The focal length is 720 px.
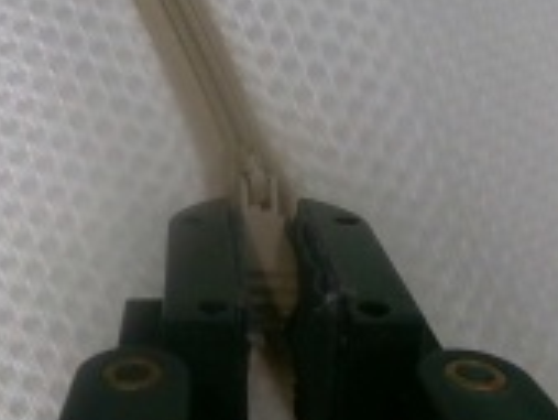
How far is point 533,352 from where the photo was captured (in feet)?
0.431

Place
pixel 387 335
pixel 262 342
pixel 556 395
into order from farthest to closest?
pixel 556 395
pixel 262 342
pixel 387 335

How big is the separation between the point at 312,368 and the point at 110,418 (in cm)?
2.8

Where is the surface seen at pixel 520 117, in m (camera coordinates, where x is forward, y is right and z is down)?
(0.149, 0.047, -0.018)

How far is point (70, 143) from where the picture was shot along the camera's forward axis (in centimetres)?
10.5

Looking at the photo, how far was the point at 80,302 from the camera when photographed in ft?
0.320

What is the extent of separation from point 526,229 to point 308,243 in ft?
0.224

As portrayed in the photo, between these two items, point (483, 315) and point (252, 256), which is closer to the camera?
point (252, 256)

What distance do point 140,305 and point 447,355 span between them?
0.035 meters

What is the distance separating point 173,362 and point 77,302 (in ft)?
0.104

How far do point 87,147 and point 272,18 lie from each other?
48mm

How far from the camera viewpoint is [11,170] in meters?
0.102

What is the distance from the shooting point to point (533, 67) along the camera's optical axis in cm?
15.1

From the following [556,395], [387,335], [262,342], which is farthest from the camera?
[556,395]

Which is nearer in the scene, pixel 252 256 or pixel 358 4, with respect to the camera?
pixel 252 256

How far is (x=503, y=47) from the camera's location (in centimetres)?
15.0

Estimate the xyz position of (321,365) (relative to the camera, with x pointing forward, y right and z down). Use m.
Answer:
(0.080, 0.004, 0.017)

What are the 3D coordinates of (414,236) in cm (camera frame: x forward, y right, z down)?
(13.2, 2.4, 0.5)

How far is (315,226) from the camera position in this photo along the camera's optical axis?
9.4cm

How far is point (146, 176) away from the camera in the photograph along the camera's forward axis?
10.6 cm

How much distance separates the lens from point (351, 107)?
13.7 cm

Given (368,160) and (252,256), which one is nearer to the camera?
(252,256)

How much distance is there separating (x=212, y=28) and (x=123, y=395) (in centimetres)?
8.0
